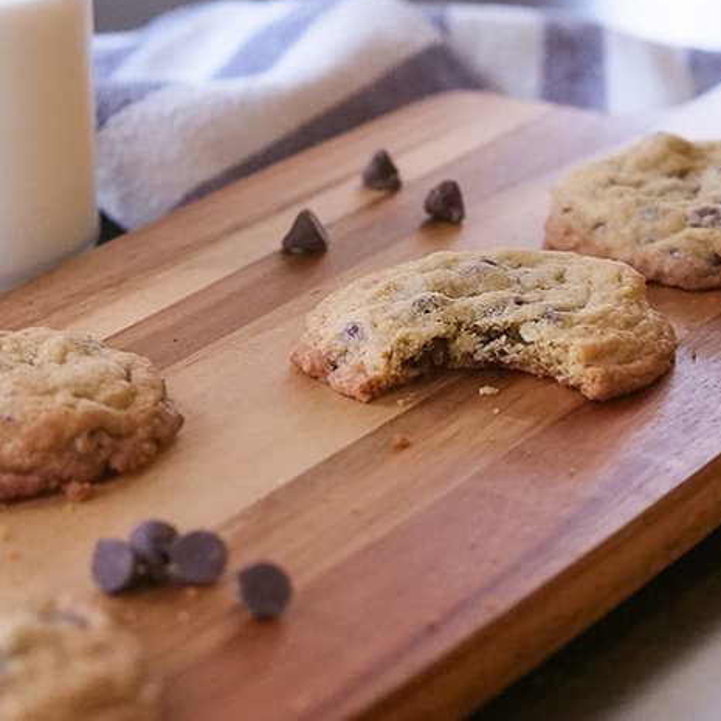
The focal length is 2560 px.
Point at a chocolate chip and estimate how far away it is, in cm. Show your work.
Pixel: (152, 549)
Endpoints: (151, 520), (155, 583)
Apparent size = sqrt((155 - 151)^2 + (583 - 520)^2) = 63 px
Actual size: about 1.2 cm
Distance from the camera = focal length * actual size / apparent size = 2560 * 1.2 / 63 = 48.8 cm
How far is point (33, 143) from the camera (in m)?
0.614
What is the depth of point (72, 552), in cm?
50.5
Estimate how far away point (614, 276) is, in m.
0.575
